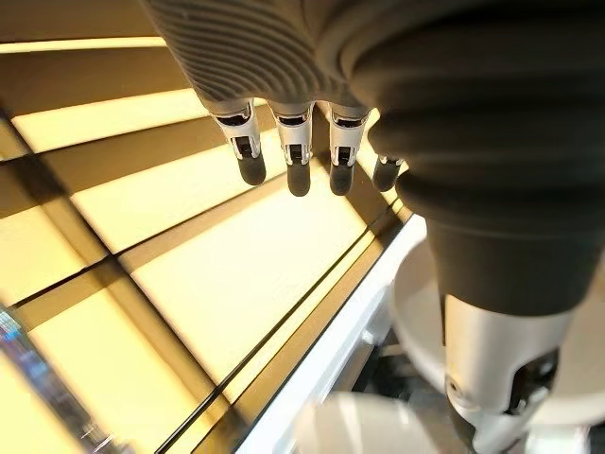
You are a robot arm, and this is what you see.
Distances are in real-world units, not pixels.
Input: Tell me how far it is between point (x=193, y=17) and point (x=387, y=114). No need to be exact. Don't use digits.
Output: forty-six millimetres
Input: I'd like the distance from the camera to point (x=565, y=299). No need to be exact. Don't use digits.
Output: sixty-three millimetres
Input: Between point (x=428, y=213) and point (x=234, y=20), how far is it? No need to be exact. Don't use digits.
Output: fifty-eight millimetres
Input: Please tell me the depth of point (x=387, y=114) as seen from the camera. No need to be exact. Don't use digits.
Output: sixty-one millimetres
